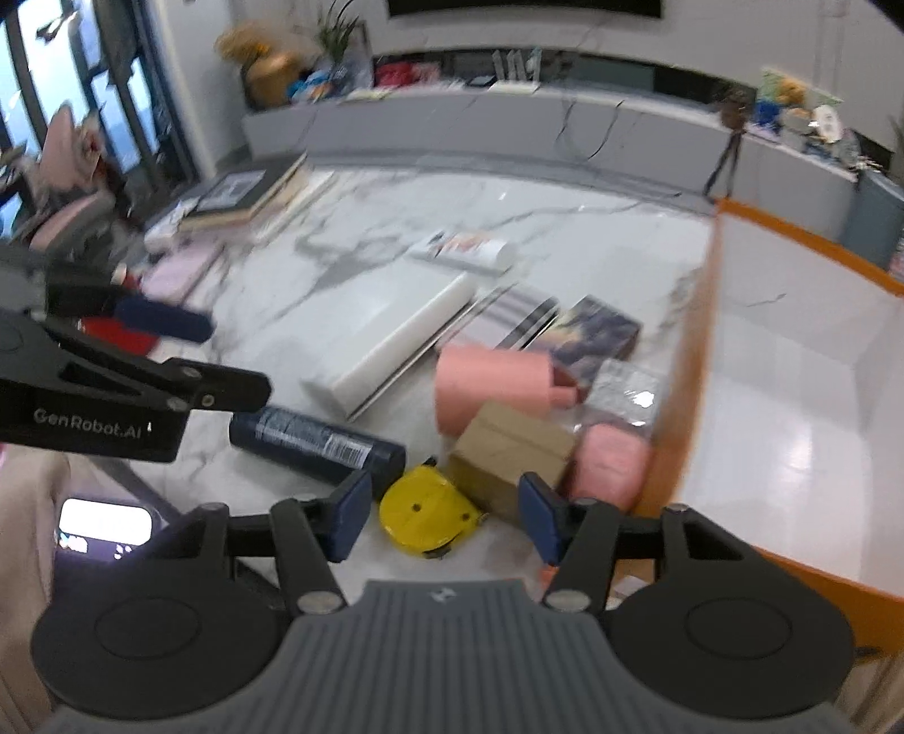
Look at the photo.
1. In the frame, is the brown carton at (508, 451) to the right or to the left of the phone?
right
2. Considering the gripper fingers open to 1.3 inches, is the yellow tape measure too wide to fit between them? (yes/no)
yes
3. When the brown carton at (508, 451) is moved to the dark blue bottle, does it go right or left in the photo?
left
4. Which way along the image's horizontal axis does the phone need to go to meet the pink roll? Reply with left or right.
right
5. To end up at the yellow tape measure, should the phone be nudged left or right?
right
